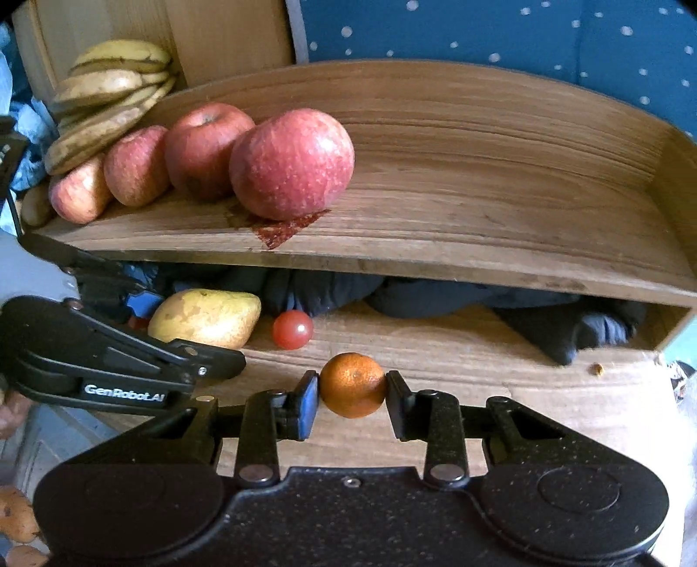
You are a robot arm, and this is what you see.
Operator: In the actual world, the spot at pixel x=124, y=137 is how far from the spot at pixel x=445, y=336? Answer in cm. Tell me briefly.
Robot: Somewhere around 28.0 centimetres.
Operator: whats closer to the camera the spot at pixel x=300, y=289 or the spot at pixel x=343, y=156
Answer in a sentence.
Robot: The spot at pixel x=343, y=156 is nearer.
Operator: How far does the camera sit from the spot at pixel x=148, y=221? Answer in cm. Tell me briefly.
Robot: Roughly 20.0 centimetres from the viewpoint.
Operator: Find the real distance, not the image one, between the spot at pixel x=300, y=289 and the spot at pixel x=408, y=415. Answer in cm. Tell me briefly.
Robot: Looks like 11.6 centimetres.
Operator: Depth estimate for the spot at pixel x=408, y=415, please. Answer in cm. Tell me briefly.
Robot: Depth: 10.1 centimetres.
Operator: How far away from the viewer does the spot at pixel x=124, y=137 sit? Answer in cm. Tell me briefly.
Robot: Estimated at 18.4 centimetres.
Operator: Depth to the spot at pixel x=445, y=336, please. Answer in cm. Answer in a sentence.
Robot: I'd say 19.8 centimetres.
